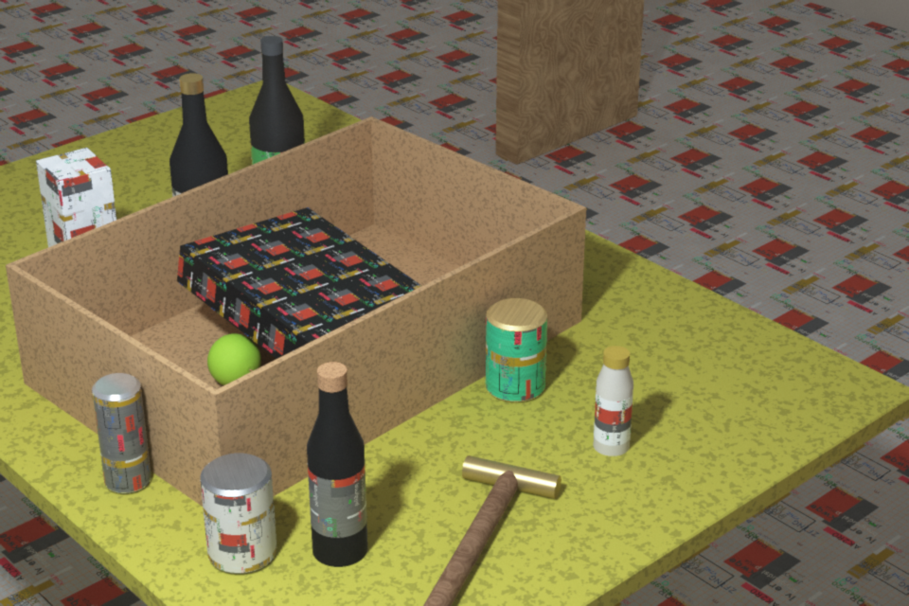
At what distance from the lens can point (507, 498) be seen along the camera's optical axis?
6.078 ft

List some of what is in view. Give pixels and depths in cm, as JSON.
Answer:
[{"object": "can", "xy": [121, 433], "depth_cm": 184.5}, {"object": "hammer", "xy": [488, 517], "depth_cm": 181.5}]

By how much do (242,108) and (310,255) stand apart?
2.519 ft

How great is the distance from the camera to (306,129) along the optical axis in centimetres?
273.5

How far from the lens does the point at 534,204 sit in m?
2.182

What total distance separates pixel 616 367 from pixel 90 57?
10.566 feet

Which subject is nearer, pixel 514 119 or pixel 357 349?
pixel 357 349

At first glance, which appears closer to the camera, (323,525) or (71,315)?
(323,525)

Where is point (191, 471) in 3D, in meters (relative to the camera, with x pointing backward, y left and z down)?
(-1.858, 0.292, 0.187)

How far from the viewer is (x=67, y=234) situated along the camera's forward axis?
6.972ft

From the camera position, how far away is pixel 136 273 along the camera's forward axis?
2.145 metres

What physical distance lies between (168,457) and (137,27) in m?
3.298

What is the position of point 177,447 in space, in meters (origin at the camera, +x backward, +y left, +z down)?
(-1.861, 0.309, 0.161)

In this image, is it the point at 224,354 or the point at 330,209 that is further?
the point at 330,209

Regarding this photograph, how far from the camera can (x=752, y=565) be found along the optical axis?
111.74 inches

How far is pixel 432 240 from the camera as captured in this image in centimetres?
236.2

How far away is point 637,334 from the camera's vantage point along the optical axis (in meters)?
2.186

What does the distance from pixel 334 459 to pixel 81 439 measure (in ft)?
1.377
